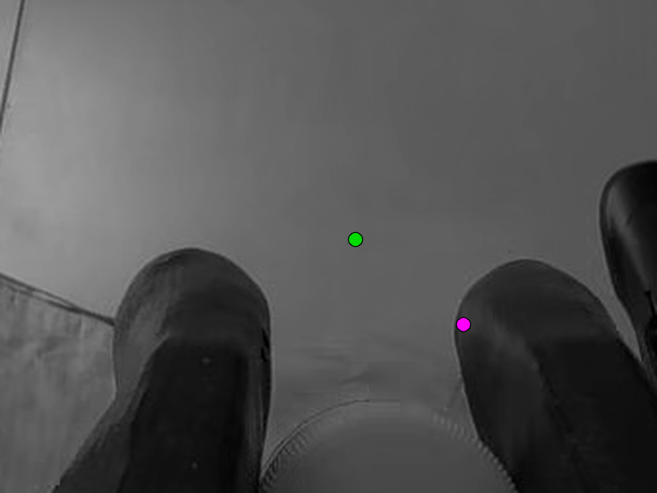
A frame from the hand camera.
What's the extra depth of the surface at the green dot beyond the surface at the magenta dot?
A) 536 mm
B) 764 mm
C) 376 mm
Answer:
A)
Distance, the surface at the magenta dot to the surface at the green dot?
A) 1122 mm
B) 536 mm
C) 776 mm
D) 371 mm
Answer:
B)
